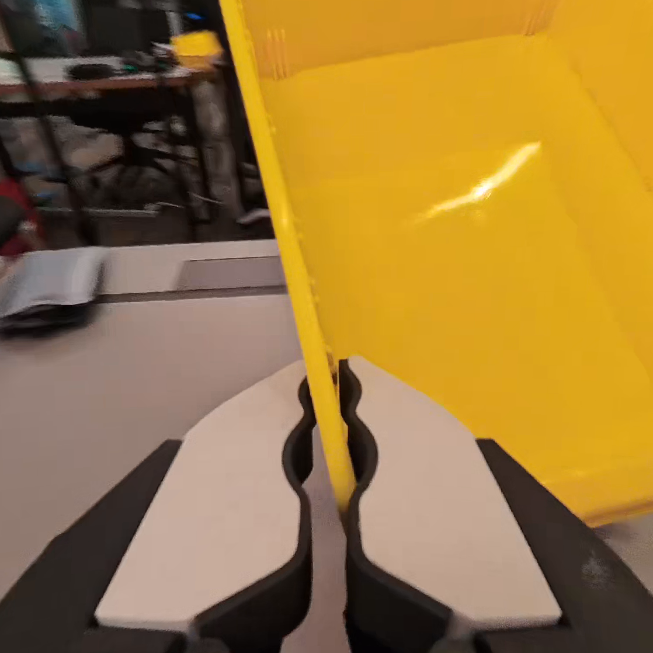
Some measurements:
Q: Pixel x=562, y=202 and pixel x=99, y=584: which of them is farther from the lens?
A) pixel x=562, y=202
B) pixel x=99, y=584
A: A) pixel x=562, y=202
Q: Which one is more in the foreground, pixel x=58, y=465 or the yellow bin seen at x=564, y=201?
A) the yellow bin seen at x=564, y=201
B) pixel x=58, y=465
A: A) the yellow bin seen at x=564, y=201
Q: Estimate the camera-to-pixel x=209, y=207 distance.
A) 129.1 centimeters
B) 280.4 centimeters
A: B) 280.4 centimeters
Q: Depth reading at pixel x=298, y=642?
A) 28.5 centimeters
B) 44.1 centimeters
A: A) 28.5 centimeters
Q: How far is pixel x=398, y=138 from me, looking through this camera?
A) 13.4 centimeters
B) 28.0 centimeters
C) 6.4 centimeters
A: B) 28.0 centimeters
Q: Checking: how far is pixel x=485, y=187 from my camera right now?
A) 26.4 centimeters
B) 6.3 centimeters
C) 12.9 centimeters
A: A) 26.4 centimeters
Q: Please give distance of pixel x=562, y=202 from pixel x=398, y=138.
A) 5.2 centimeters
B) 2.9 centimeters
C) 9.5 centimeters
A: C) 9.5 centimeters
